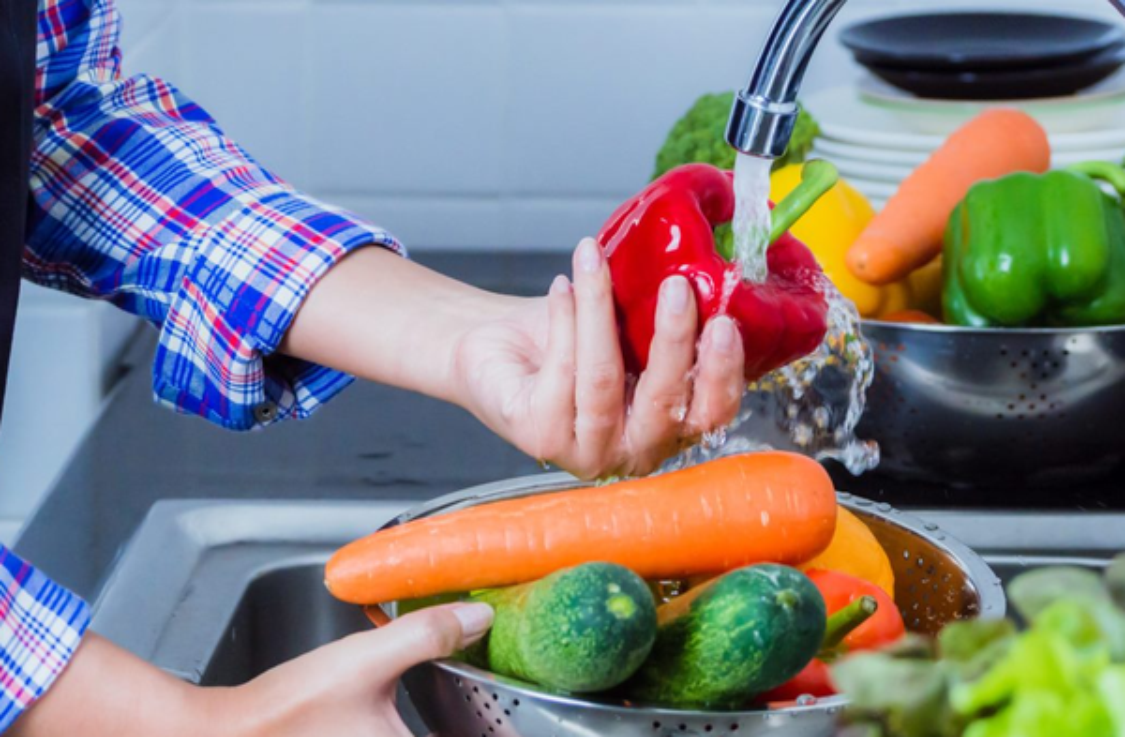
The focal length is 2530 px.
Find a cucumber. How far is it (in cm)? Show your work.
Pixel: (732, 640)
Endpoints: (627, 694), (818, 593)
Apparent size = sqrt((818 - 627)**2 + (694 - 593)**2) = 216 px
Physical size ~ 7.2 cm
Distance = focal length * physical size / apparent size = 2530 * 7.2 / 216 = 84.3 cm
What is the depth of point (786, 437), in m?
1.137
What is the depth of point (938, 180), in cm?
124.3
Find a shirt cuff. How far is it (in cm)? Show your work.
Pixel: (254, 312)
Endpoints: (201, 415), (312, 199)
Apparent size = sqrt((312 - 201)**2 + (415 - 199)**2) = 243 px
Physical size ~ 10.4 cm
Distance = focal length * physical size / apparent size = 2530 * 10.4 / 243 = 108.3 cm
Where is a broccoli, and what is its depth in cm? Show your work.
Pixel: (713, 137)
Endpoints: (664, 141), (818, 134)
Apparent size = sqrt((818 - 664)**2 + (141 - 134)**2) = 154 px
Physical size ~ 9.0 cm
Distance = focal length * physical size / apparent size = 2530 * 9.0 / 154 = 147.9 cm
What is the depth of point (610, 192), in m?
1.753
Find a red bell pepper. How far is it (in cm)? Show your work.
Pixel: (694, 255)
Endpoints: (606, 224), (825, 310)
Apparent size = sqrt((825 - 606)**2 + (310 - 224)**2) = 235 px
Physical size ~ 8.9 cm
Distance = focal length * physical size / apparent size = 2530 * 8.9 / 235 = 95.8 cm
